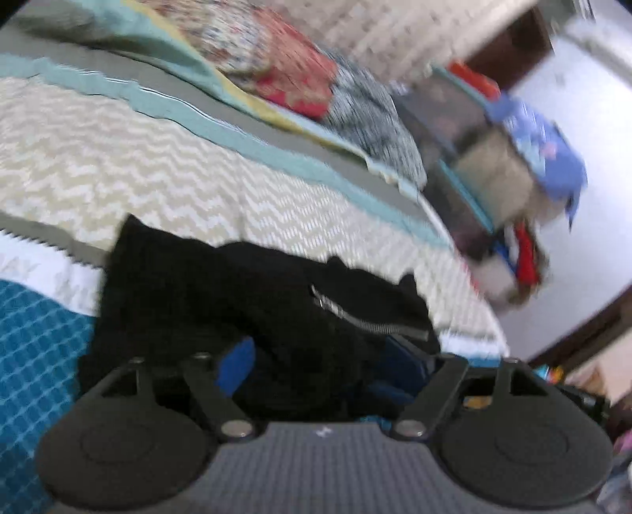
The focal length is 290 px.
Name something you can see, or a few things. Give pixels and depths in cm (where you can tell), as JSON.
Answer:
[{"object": "teal diamond-patterned bedspread", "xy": [36, 340]}, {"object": "cream chevron-patterned blanket", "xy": [130, 166], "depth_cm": 26.2}, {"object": "metal zipper", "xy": [371, 325]}]

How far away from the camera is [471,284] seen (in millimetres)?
808

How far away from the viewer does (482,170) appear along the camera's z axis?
37.72 inches

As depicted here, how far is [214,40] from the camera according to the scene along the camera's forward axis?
0.46m

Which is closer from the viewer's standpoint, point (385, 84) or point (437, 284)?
point (437, 284)

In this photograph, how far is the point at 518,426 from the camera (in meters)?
0.05

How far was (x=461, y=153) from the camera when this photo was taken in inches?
41.78

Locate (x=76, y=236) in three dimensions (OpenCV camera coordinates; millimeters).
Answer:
(-202, -28, 175)

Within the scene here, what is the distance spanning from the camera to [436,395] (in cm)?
7.0

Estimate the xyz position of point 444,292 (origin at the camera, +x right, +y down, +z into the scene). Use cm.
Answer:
(26.7, 4.6, 60.8)

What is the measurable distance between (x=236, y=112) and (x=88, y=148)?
36.3 cm

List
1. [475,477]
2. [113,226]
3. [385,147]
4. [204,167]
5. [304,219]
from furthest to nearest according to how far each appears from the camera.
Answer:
1. [385,147]
2. [304,219]
3. [204,167]
4. [113,226]
5. [475,477]

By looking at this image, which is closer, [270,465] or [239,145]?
[270,465]

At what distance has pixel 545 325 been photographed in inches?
55.80

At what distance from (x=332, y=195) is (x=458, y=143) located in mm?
936

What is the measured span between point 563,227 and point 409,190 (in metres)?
1.24

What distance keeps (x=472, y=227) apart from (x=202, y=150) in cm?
94.8

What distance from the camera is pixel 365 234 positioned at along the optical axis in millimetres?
520
